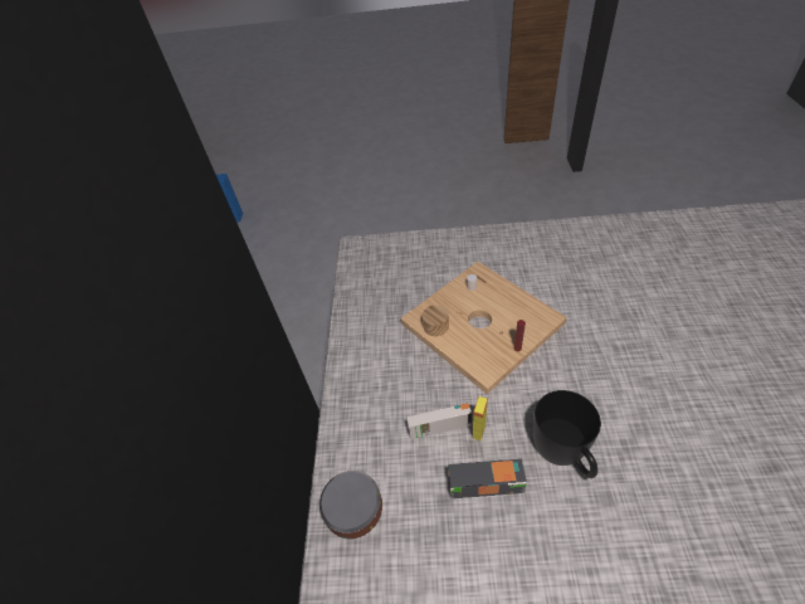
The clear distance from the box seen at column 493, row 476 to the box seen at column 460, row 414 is 0.068 m.
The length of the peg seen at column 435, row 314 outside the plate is 0.032 m.
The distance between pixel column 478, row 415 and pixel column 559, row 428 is 0.144 m.
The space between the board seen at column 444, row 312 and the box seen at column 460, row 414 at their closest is 0.051 m.
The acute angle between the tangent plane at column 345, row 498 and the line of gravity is 90°.
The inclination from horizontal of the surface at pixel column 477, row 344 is 0°.
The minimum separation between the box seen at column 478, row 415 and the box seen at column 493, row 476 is 0.048 m.
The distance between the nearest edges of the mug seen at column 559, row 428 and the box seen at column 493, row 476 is 0.034 m.
